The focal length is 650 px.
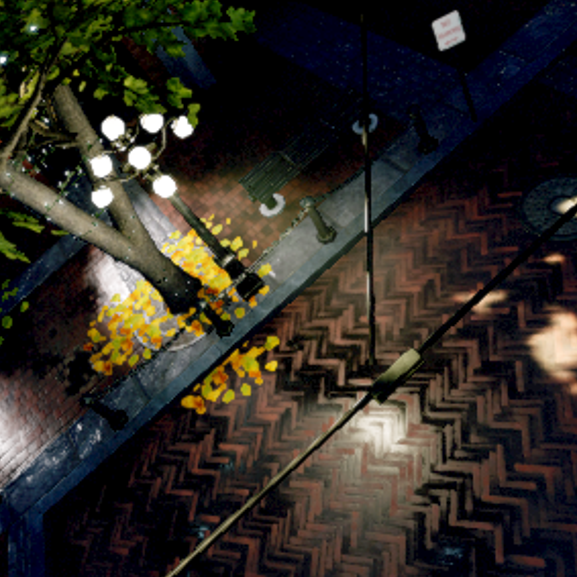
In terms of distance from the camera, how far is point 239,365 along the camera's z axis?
9.32 m

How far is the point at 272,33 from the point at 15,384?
8.27 metres

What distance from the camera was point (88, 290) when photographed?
36.5 feet

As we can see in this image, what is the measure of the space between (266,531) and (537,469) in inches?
120

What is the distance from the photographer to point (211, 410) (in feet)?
30.0

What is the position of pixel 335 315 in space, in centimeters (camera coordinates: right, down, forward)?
(58, 31, 914)

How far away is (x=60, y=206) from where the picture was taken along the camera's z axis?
7682mm

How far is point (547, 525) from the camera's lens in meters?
7.09

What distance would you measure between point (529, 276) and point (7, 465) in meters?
7.84

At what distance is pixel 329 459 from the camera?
323 inches

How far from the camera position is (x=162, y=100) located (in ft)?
40.4

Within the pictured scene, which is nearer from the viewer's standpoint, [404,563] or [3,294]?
[404,563]

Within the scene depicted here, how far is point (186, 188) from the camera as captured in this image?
37.6 feet

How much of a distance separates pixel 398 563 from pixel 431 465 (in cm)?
105

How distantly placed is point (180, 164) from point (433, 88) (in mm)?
4643

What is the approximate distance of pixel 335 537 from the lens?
7762 millimetres

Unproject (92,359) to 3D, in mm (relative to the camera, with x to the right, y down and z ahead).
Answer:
(-3120, 1092, 10230)

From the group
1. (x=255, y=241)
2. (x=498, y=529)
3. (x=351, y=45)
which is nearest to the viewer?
(x=498, y=529)

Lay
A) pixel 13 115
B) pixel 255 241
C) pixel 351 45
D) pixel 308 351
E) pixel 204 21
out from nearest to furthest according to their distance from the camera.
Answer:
pixel 204 21 → pixel 13 115 → pixel 308 351 → pixel 255 241 → pixel 351 45

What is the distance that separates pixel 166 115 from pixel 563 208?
23.9ft

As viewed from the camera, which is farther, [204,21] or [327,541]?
[327,541]

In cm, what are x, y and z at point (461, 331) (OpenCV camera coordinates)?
(203, 45, 837)

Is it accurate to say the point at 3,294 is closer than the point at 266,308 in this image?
No
